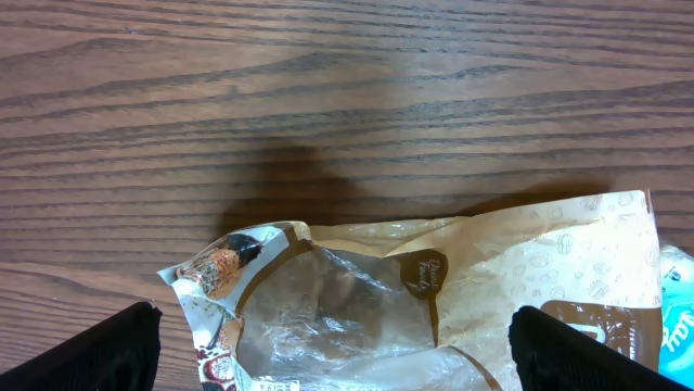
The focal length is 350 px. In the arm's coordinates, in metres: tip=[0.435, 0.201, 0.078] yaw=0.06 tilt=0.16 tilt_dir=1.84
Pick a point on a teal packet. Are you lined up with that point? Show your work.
Teal packet: at (676, 269)
Where the gripper would land: (349, 237)
Gap right in the image: about 0.132 m
Gap up in the image: about -0.007 m
Image right, in the arm's axes = (cos(yaw), sin(yaw)) = (cos(0.06), sin(0.06)) = (0.998, 0.060)
Image up, in the arm's axes = (-sin(yaw), cos(yaw)) = (-0.060, 0.998)
Move = gap right * image right + gap up * image up = 0.132 * (0.998, 0.060) + (-0.007) * (-0.060, 0.998) = (0.132, 0.001) m
New position = tip + move = (0.435, 0.201) + (0.132, 0.001) = (0.567, 0.202) m
Length of the move = sqrt(0.132^2 + 0.001^2) = 0.132 m
Lined up (within 0.02 m)? 0.132 >= 0.02, so no
